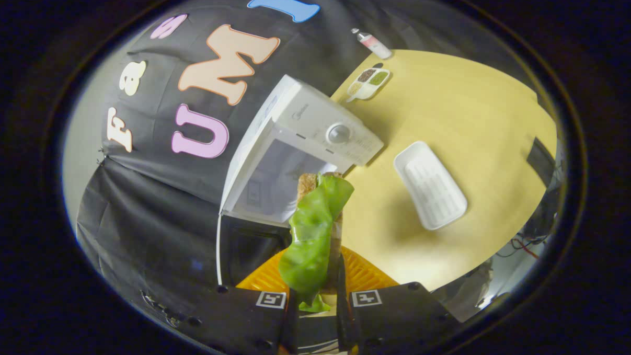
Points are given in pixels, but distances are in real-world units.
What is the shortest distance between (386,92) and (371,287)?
0.508 metres

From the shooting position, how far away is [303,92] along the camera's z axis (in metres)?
0.225

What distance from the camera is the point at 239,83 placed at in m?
0.512

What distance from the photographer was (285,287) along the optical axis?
0.074m

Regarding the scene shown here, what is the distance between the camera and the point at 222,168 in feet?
2.457

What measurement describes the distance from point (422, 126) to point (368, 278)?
348mm

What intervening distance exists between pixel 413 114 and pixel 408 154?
13.3cm

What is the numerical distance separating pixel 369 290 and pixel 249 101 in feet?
2.400

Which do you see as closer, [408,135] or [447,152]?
[447,152]

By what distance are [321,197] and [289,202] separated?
1.458 feet

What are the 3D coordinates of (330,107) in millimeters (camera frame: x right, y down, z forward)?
(25, -128, 252)

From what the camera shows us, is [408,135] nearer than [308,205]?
No

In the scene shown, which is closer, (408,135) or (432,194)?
(432,194)

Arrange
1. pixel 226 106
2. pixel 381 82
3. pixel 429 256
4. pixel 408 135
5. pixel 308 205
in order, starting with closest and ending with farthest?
1. pixel 308 205
2. pixel 429 256
3. pixel 408 135
4. pixel 381 82
5. pixel 226 106

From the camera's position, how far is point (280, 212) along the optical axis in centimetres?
53.7

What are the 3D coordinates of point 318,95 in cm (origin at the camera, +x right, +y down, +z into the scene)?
(0.4, -14.5, 23.4)

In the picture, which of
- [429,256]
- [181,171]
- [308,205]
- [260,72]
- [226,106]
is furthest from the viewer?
[181,171]

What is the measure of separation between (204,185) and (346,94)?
2.708 feet

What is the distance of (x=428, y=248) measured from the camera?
0.698 feet

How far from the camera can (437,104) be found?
0.866 feet

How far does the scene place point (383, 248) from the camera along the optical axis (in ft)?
0.930

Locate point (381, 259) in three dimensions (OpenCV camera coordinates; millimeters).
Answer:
(131, 182, 275)

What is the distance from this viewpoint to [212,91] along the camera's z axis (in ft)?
1.624
